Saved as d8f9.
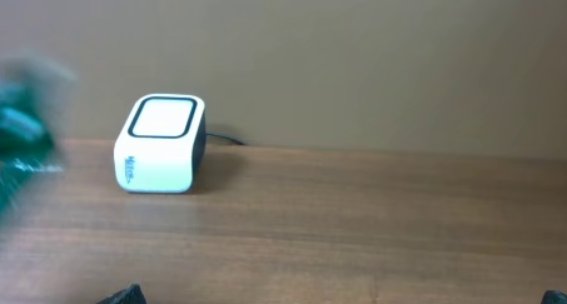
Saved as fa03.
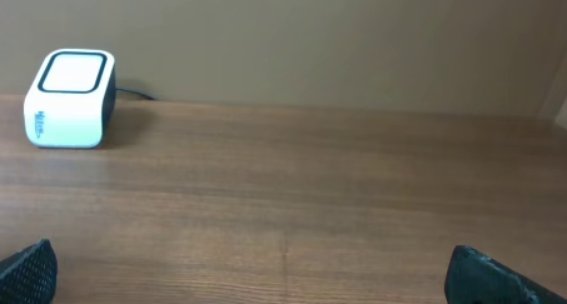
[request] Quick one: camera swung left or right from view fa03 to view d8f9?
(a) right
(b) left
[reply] b
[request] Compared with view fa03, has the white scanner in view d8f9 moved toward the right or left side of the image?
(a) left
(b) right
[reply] b
